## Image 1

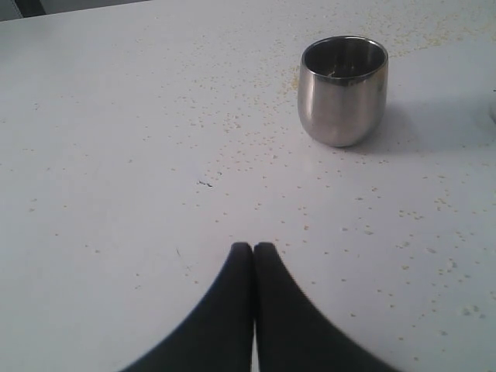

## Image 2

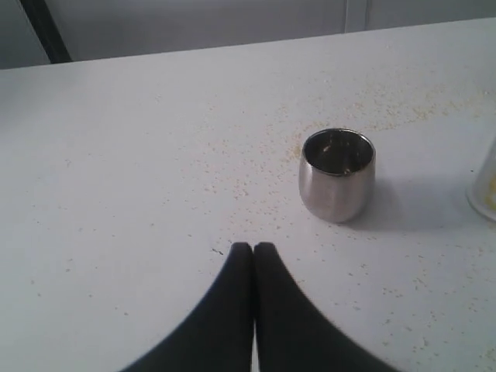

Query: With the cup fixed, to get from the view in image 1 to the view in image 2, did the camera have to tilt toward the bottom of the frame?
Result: No
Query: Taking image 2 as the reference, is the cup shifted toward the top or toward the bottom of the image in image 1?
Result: Toward the top
